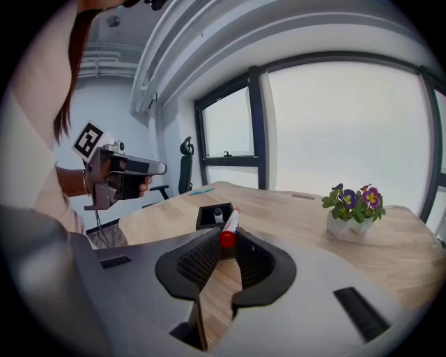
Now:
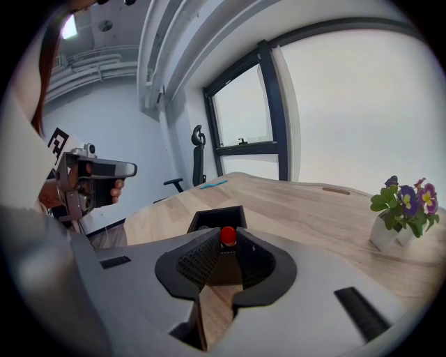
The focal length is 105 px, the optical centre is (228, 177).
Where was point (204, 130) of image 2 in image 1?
[193, 141]
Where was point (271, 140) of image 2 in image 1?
[252, 155]
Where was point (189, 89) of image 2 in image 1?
[181, 100]
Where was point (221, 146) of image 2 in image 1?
[208, 156]
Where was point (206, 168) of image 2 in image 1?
[193, 176]
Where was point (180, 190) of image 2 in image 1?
[166, 197]
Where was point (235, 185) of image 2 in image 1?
[221, 193]
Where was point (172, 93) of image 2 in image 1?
[164, 101]
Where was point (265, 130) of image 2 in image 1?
[247, 145]
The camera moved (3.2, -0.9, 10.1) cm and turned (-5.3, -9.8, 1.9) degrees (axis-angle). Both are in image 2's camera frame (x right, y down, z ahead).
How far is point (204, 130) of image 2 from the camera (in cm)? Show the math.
In image 1: (193, 141)
Lens distortion: small
Corrected for the turn = (193, 141) rotated by (5.3, 9.8, -1.9) degrees = (210, 132)
Disparity in x = 210 - 204 = 6 px, too small to triangulate
Estimated depth ≈ 126.2 cm
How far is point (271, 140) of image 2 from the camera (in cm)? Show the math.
In image 1: (252, 155)
Lens distortion: small
Corrected for the turn = (252, 155) rotated by (5.3, 9.8, -1.9) degrees = (272, 142)
Disparity in y = 142 - 140 = 2 px, too small to triangulate
Estimated depth ≈ 83.9 cm
